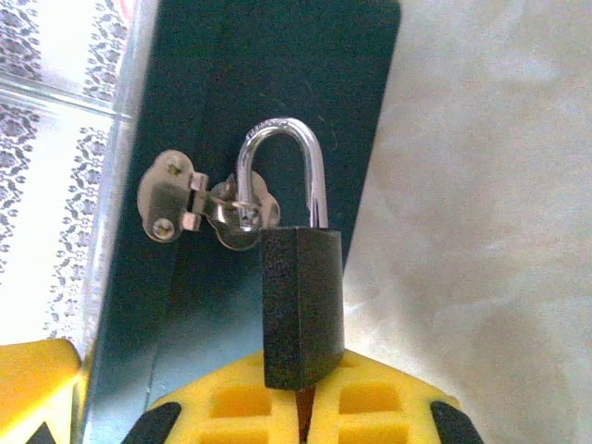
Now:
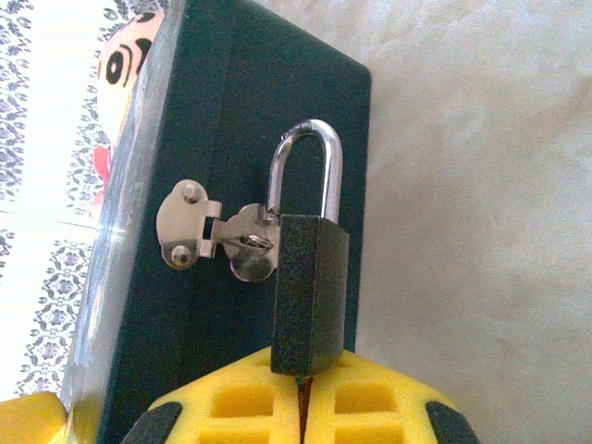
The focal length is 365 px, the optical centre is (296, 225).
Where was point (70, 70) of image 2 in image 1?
out of view
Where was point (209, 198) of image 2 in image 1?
moved
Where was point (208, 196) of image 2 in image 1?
moved
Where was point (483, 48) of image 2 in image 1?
out of view
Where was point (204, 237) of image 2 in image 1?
moved
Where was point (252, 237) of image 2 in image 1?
moved
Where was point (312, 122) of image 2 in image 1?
moved
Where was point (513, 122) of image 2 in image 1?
out of view
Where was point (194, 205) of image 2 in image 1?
moved
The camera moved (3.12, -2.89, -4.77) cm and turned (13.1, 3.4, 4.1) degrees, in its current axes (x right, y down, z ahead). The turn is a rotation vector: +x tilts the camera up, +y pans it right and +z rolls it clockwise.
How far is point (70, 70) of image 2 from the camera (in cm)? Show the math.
In image 1: out of view, so can't triangulate
Estimated depth ≈ 46.1 cm
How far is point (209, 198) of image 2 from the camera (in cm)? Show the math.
In image 1: it moved, so can't triangulate
Estimated depth ≈ 9.8 cm
